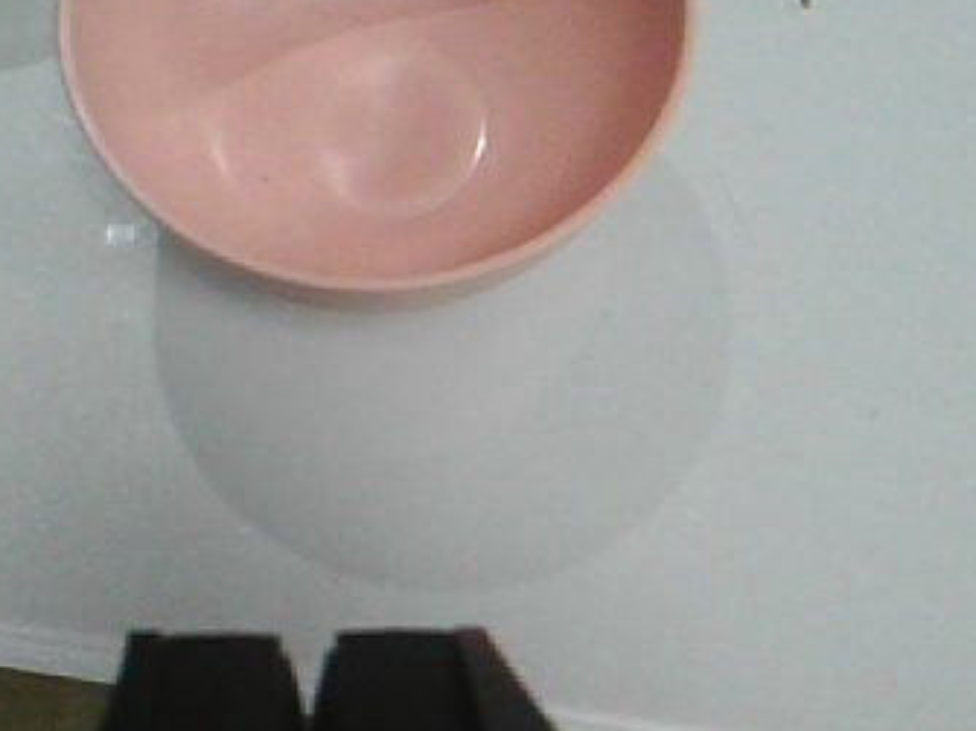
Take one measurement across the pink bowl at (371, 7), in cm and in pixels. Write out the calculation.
Actual span ≈ 13.3 cm
Edges: (62, 18), (686, 18)
Span in the image = 686 - 62 = 624 px
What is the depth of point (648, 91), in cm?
29.2
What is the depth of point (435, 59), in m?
0.350
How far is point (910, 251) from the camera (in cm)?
33.6
